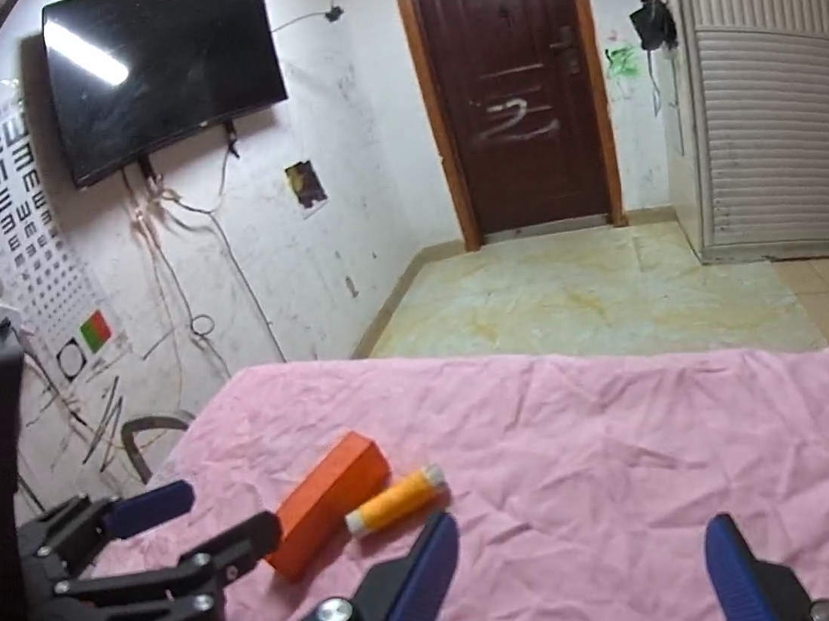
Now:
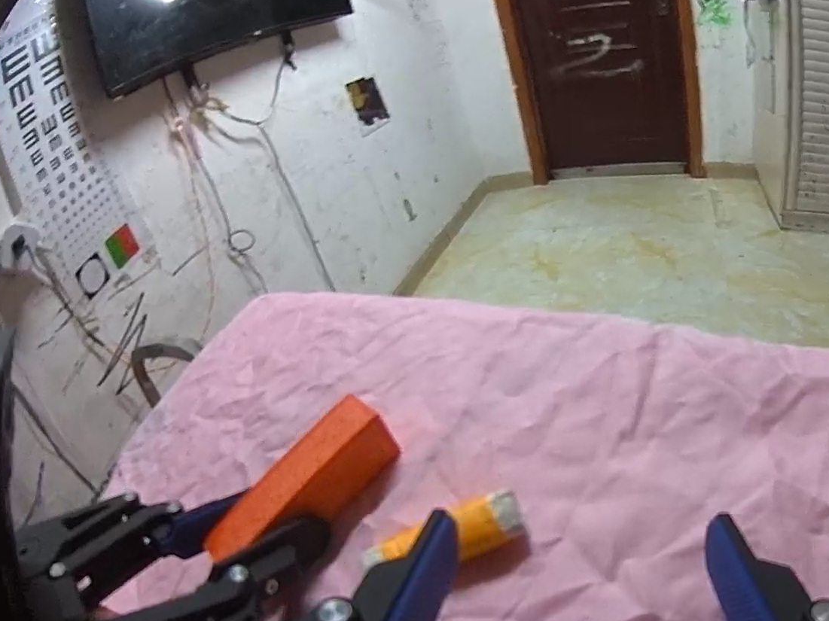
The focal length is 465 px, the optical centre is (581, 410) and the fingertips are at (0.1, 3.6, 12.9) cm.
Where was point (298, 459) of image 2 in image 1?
[319, 476]
